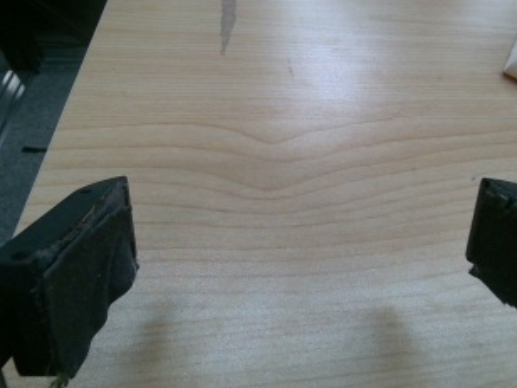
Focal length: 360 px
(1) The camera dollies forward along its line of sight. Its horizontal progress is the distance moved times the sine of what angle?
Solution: 37 degrees
